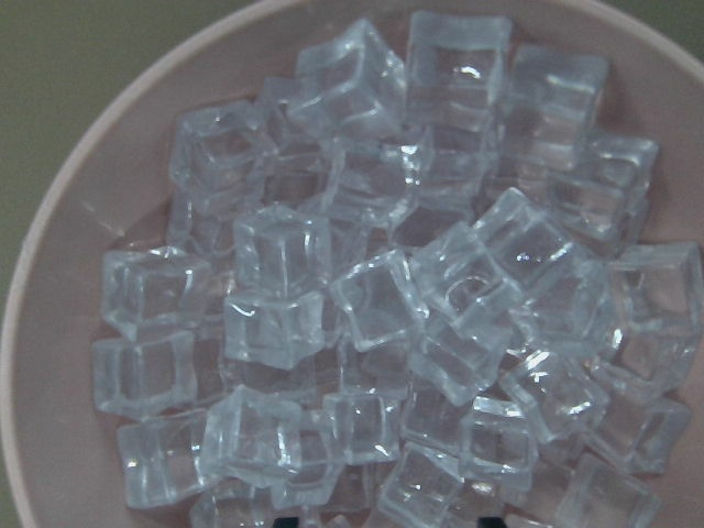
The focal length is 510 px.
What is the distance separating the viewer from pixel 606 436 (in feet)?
0.537

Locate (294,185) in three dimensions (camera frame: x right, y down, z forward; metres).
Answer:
(-0.017, -0.024, 0.151)

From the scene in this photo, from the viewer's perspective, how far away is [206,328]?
158 millimetres

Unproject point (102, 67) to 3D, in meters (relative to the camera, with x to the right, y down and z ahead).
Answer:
(-0.103, -0.082, 0.211)

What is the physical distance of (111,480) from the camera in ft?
0.489

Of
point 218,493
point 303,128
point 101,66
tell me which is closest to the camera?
point 303,128

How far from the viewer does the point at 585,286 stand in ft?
0.488

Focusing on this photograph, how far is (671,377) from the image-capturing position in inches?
6.21

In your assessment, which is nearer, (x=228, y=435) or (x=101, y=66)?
(x=228, y=435)

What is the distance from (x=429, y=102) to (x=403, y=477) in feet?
0.388

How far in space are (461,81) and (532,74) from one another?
0.058 ft

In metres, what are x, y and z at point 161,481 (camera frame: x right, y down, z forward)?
(-0.057, 0.064, 0.152)

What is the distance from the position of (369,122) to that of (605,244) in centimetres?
7.7

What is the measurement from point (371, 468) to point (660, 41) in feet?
0.479

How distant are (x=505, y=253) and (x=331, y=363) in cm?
6.4

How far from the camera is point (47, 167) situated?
214 millimetres

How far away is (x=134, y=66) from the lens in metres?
0.211

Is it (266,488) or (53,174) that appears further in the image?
(53,174)

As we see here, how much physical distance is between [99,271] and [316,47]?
84 millimetres

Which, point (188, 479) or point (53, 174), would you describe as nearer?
point (188, 479)

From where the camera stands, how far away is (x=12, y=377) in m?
0.122

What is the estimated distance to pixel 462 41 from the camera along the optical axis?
12.3 cm

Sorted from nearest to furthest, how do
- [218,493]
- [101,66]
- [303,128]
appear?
[303,128]
[218,493]
[101,66]
